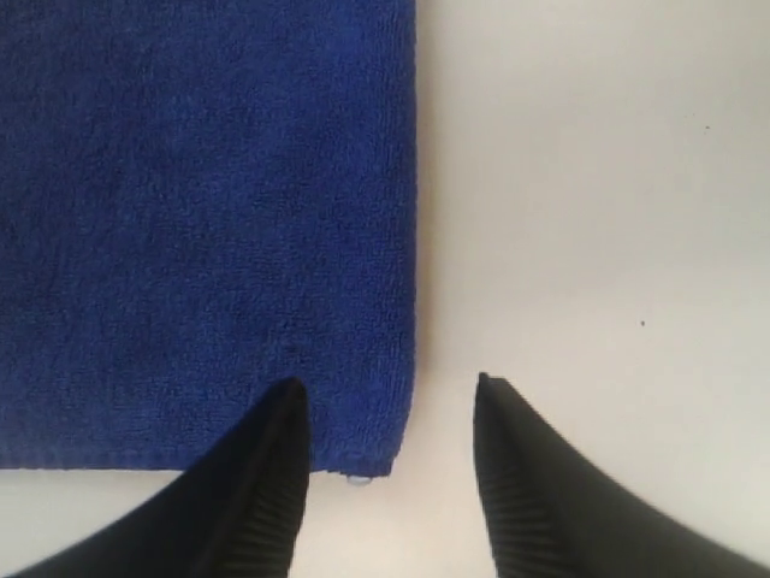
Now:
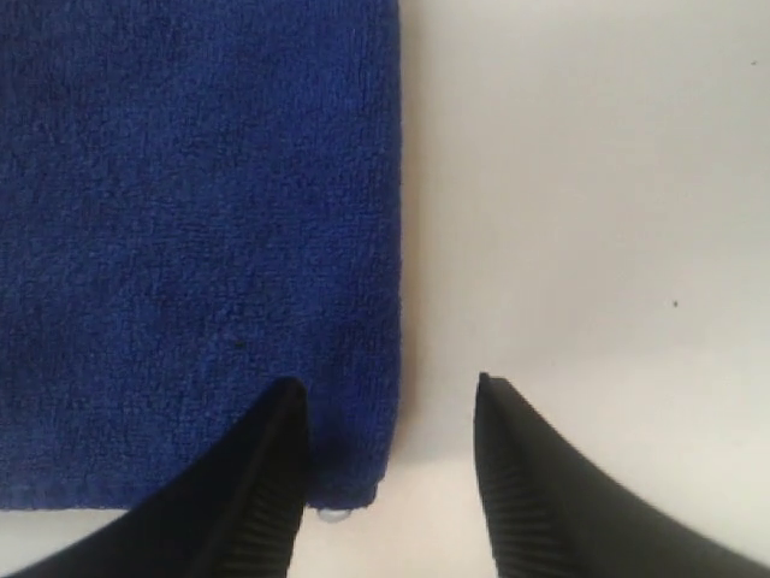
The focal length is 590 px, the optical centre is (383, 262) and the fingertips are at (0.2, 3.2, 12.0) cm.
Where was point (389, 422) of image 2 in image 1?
[405, 410]
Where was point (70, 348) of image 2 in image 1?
[169, 349]
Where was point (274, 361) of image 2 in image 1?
[319, 362]
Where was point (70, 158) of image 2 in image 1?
[173, 210]
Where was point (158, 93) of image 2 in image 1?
[237, 162]
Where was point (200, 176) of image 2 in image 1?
[266, 222]
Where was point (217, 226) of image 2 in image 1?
[278, 260]
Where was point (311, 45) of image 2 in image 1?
[348, 125]
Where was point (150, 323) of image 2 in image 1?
[228, 331]
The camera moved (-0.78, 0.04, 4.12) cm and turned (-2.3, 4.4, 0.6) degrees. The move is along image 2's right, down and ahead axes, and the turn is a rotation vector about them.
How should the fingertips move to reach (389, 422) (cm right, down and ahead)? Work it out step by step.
Same point in image 1: (405, 410)
Lens distortion: small
Corrected for the turn = (405, 410) rotated by (2.3, -4.4, -0.6) degrees = (361, 385)
Parallax in y = 385 - 422 = -37 px
Pixels from centre = 385 - 262 = 123 px
Depth = (focal length · move down - pixels from centre · move ahead) / parallax = (590 · 0.04 - 123 · 4.12) / (-37) = (23.6 - 506.76) / (-37) = -483.16 / (-37) = 13.1 cm
Right of the camera = (x - centre x) · depth / focal length = (389 - 383) · 13.1 / 590 = 0.1 cm
Down from the camera = (y - centre y) · depth / focal length = (422 - 262) · 13.1 / 590 = 3.6 cm
From the fingertips = (right, down, depth) - fingertips = (0.1, 3.6, 13.1) - (0.2, 3.2, 12.0) = (-0.1, 0.4, 1.1) cm
Would the fingertips close on that exact spot? maybe
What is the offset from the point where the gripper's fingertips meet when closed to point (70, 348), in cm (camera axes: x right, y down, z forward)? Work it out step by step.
Same point in image 1: (169, 349)
Lens distortion: small
Corrected for the turn = (169, 349) rotated by (2.3, -4.4, -0.6) degrees = (118, 330)
Parallax in x = 118 - 70 = 48 px
Pixels from centre = 118 - 383 = -265 px
Depth = (focal length · move right - pixels from centre · move ahead) / parallax = (590 · (-0.78) - (-265) · 4.12) / 48 = (-460.2 - (-1091.8)) / 48 = 631.6 / 48 = 13.2 cm
Right of the camera ≈ -6.9 cm
Down from the camera ≈ 1.9 cm
From the fingertips = (right, down, depth) - fingertips = (-6.9, 1.9, 13.2) - (0.2, 3.2, 12.0) = (-7.1, -1.3, 1.2) cm
Would the fingertips close on that exact spot? no
